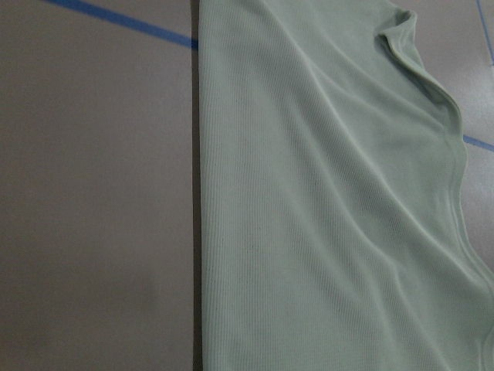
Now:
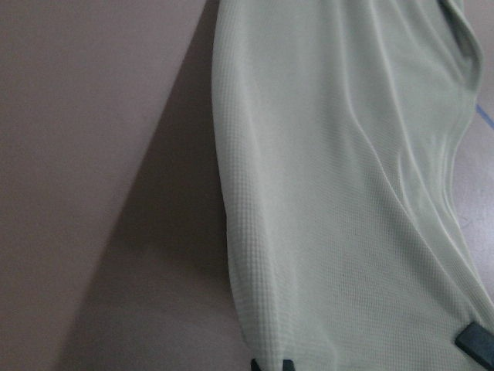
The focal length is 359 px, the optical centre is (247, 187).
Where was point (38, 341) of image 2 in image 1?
out of view
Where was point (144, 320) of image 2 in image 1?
out of view
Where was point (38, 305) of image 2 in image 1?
out of view
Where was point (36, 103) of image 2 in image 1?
out of view
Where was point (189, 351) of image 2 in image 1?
out of view
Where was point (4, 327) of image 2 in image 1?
out of view
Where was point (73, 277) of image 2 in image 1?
out of view
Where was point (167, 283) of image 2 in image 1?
out of view
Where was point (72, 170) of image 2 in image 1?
out of view
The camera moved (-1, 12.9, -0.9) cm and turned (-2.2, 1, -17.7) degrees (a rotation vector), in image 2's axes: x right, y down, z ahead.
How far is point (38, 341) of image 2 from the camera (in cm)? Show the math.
Match in image 1: out of view, so can't triangulate
Estimated depth ≈ 18.4 cm
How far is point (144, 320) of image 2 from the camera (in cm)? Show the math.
Match in image 1: out of view, so can't triangulate
Estimated depth ≈ 21.7 cm
